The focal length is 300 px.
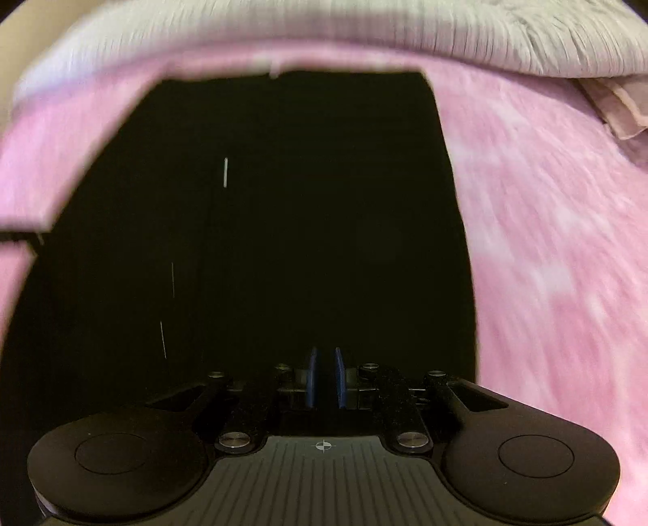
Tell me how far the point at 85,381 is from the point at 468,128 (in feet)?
1.36

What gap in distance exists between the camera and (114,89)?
35.9 centimetres

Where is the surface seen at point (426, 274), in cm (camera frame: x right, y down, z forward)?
(7.0, -0.3, 18.8)

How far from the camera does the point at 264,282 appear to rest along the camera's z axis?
188 mm

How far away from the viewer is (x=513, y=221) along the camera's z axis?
0.703ft

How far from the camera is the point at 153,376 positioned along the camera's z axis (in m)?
0.15

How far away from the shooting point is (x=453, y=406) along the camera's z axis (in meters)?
0.07

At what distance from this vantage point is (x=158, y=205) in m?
0.22

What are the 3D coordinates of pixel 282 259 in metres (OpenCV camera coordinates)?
(-0.025, -0.013, 0.194)

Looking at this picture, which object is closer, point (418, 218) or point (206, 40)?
point (418, 218)

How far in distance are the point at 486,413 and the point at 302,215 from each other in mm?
176

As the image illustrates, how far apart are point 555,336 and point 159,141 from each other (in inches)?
15.74

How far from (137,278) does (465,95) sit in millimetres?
418

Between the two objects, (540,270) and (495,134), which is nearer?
(540,270)

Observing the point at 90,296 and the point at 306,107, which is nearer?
the point at 90,296

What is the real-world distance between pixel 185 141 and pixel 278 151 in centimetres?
10.2

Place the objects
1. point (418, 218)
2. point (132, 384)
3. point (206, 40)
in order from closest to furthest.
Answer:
point (132, 384), point (418, 218), point (206, 40)

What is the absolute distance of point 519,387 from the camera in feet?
0.50

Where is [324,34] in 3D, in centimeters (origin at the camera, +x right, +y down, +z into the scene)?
(0.8, -39.5, 36.2)

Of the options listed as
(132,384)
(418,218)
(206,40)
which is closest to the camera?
(132,384)

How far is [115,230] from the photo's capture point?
0.21 meters

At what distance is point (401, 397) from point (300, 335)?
88mm

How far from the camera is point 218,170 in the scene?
230 millimetres
